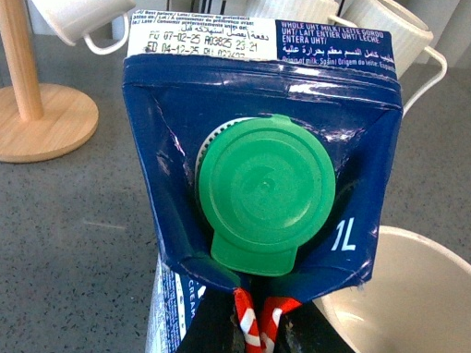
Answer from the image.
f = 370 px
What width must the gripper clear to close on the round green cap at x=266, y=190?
29 millimeters

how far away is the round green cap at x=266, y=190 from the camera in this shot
78 millimeters

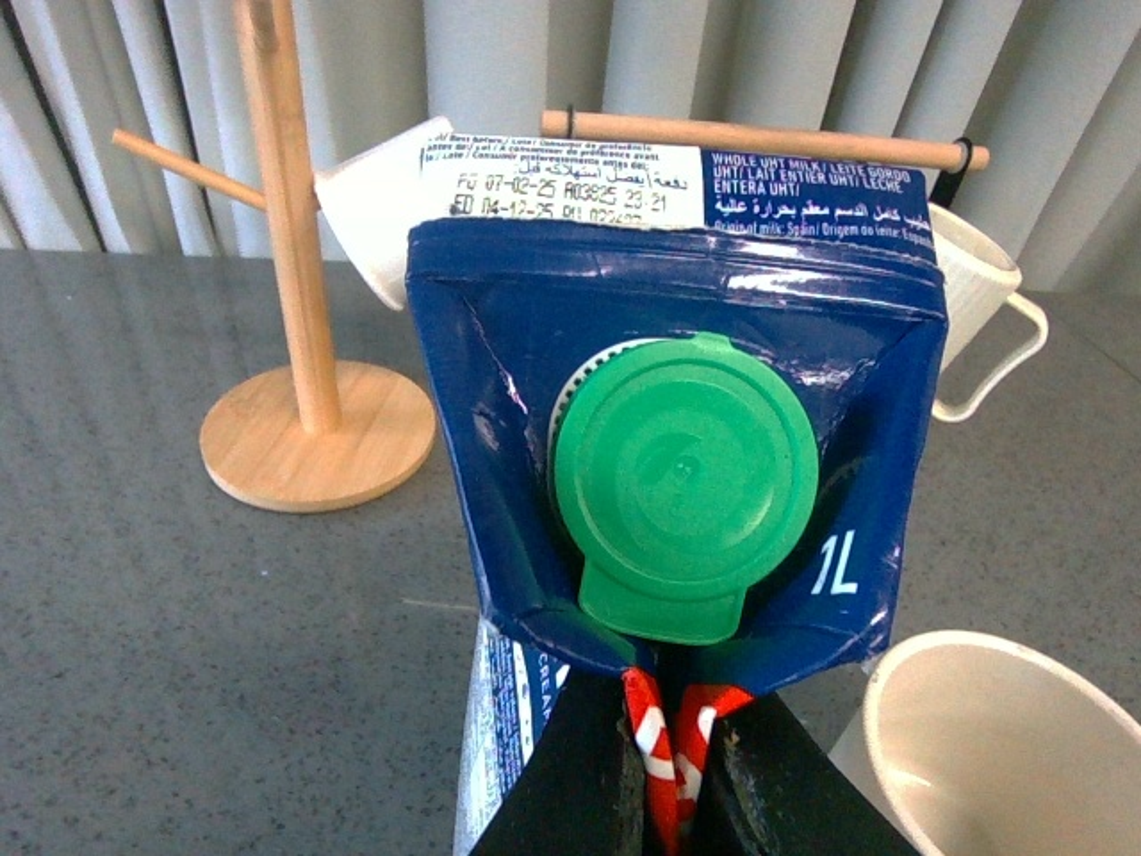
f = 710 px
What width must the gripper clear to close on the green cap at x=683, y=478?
28 millimeters

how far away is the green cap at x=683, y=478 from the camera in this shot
77 millimeters

